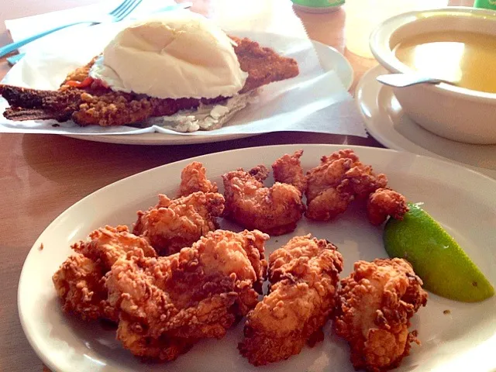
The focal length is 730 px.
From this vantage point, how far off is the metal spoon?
59 centimetres
